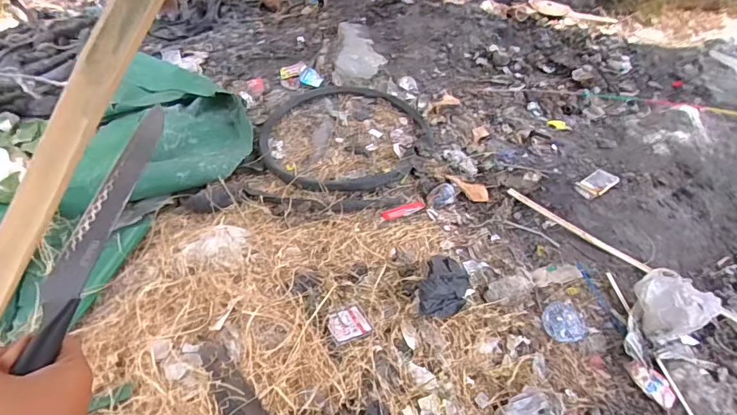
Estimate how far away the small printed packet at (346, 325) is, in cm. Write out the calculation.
Endpoints: (329, 332), (366, 318)
True size: about 7.9 cm
Size in the image = sqrt((366 - 329)^2 + (332 - 318)^2) = 40 px
Focal length: about 450 px
Distance from the camera = focal length * true size / size in the image = 450 * 7.9 / 40 = 88.9 cm
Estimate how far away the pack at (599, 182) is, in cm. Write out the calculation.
Endpoints: (580, 194), (612, 174)
True size: about 11.1 cm
Size in the image = sqrt((612 - 580)^2 + (194 - 174)^2) = 38 px
Distance from the camera = focal length * true size / size in the image = 450 * 11.1 / 38 = 131.4 cm
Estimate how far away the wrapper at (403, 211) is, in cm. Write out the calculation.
Endpoints: (381, 218), (424, 203)
True size: about 12.1 cm
Size in the image = sqrt((424 - 381)^2 + (218 - 203)^2) = 46 px
Distance from the camera = focal length * true size / size in the image = 450 * 12.1 / 46 = 118.4 cm
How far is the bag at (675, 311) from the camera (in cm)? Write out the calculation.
Endpoints: (626, 352), (712, 293)
True size: about 22.6 cm
Size in the image = sqrt((712 - 626)^2 + (352 - 293)^2) = 104 px
Distance from the camera = focal length * true size / size in the image = 450 * 22.6 / 104 = 97.8 cm
